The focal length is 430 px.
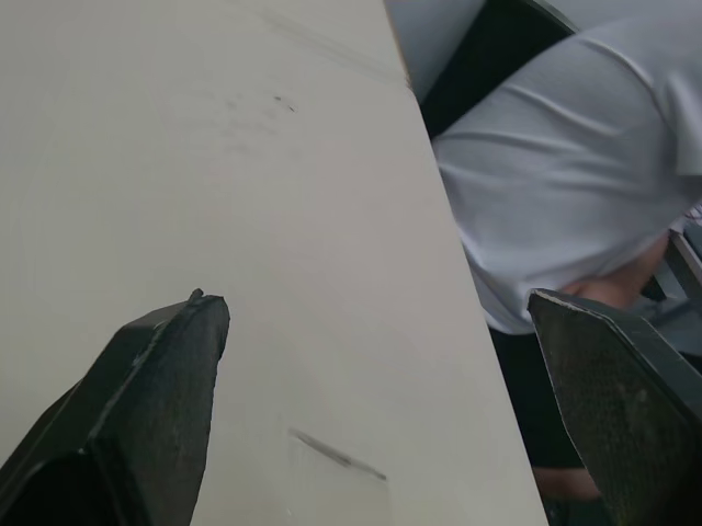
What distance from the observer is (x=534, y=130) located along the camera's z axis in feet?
1.924

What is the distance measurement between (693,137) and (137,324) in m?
0.622

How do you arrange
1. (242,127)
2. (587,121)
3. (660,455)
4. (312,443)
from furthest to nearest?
(587,121) > (242,127) > (312,443) > (660,455)

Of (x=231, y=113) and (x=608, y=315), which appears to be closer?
(x=608, y=315)

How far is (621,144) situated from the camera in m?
0.539

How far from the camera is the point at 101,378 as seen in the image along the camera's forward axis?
61 millimetres

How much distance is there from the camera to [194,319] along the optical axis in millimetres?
82

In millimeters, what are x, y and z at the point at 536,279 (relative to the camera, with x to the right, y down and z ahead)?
(269, 18, 616)

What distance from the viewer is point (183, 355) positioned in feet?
0.246

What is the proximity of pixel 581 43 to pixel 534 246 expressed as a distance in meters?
0.273

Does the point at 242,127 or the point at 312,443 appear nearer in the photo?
the point at 312,443

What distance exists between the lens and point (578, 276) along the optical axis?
624 mm

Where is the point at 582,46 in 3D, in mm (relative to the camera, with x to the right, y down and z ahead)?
(305, -289, 554)

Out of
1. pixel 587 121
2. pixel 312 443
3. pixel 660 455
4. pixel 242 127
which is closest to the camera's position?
pixel 660 455

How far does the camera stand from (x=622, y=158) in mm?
543

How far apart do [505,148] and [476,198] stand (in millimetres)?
80

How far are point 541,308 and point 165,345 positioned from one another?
0.079m

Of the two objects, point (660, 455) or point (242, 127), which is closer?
point (660, 455)

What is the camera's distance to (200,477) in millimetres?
81

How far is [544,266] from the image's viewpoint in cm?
61.1

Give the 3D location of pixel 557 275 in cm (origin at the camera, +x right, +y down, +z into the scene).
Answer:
(29.9, 1.2, 61.5)
